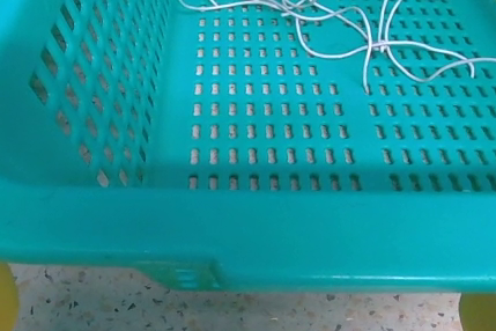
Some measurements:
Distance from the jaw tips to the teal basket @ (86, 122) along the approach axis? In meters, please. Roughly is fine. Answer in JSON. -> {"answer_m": 0.06}
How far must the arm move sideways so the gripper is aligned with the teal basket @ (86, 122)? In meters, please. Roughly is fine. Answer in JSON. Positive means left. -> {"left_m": 0.05}
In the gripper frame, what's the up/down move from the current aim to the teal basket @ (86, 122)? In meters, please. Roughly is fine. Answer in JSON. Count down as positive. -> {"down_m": -0.01}
